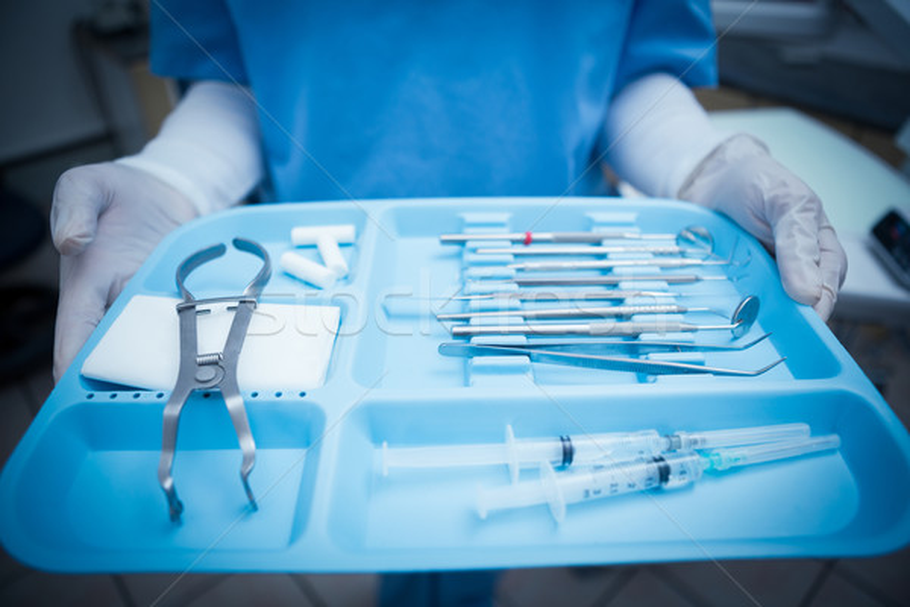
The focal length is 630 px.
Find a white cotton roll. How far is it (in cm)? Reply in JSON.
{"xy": [328, 231], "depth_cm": 31.9}
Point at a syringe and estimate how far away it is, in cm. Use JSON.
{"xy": [580, 448], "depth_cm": 24.3}
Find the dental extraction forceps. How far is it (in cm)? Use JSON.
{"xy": [213, 366], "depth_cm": 24.2}
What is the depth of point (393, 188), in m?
0.376
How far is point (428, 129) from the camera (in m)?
0.364
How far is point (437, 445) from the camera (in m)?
0.248
